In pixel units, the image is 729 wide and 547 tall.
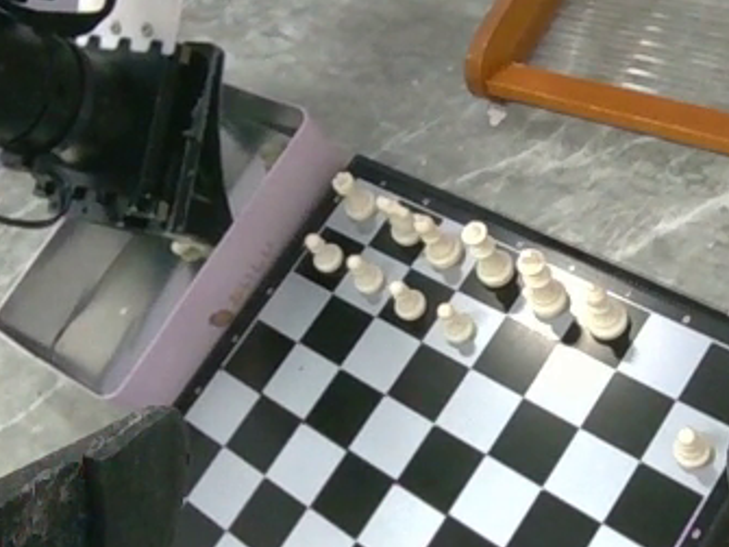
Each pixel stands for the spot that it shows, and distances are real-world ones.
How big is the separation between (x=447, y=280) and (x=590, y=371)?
0.094m

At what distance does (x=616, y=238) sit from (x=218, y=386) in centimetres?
22.2

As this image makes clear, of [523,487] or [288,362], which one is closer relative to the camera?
[523,487]

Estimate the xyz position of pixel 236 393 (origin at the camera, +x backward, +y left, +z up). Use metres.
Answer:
(-0.503, 0.065, -0.063)

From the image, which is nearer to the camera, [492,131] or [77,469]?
[77,469]

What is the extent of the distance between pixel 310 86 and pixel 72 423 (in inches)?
9.83

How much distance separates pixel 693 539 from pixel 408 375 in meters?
0.158

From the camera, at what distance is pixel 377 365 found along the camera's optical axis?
0.474 metres

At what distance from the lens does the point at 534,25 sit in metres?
0.542

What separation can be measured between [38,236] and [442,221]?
11.73 inches

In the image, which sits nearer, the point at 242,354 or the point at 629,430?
the point at 629,430

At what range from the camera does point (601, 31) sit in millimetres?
536

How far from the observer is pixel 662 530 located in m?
0.376

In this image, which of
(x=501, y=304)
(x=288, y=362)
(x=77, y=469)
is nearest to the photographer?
(x=77, y=469)

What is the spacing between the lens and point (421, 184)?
520 millimetres

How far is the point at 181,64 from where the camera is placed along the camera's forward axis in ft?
1.597

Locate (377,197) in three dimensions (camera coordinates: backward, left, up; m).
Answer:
(-0.526, -0.009, 0.041)

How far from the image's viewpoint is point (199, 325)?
51.7 centimetres

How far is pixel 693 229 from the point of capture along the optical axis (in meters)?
0.453

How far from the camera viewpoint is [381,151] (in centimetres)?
56.5

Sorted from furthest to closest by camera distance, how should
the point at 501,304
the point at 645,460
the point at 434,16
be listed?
the point at 434,16 → the point at 501,304 → the point at 645,460

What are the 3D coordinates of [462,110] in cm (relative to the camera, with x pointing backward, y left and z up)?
(-55.3, -5.9, 9.5)

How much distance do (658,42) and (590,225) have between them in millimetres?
119
